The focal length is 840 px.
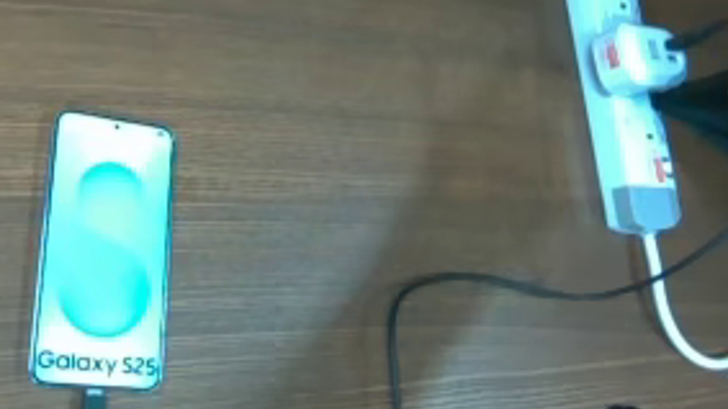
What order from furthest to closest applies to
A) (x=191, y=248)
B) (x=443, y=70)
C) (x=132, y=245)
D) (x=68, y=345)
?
(x=443, y=70) > (x=191, y=248) > (x=132, y=245) > (x=68, y=345)

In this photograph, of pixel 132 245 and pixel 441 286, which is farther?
pixel 441 286

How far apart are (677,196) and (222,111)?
0.407m

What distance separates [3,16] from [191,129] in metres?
0.125

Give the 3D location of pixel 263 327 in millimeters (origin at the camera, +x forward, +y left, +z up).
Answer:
(484, 59, -71)

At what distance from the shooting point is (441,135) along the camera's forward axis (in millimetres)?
594

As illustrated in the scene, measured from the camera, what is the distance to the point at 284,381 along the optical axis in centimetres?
48.6

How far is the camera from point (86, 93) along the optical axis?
44.5 centimetres

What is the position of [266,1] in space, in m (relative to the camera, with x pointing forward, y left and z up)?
(0.530, 0.063, 0.131)

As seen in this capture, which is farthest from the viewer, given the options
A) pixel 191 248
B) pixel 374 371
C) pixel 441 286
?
pixel 441 286

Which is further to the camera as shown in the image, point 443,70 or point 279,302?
point 443,70

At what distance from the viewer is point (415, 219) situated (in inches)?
22.29

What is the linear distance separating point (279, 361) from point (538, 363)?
7.98 inches

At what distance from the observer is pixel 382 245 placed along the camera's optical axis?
1.790 ft

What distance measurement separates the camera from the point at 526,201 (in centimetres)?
62.8

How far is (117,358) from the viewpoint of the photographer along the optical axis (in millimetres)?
421

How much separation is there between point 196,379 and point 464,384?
18.8cm

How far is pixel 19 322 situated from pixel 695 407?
509mm

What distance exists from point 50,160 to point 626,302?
43.8cm

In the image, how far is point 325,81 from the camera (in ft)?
1.789

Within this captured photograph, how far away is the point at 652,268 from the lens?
0.682 metres

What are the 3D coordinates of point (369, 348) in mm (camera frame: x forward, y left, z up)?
(524, -1, -87)

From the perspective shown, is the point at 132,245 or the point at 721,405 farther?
the point at 721,405
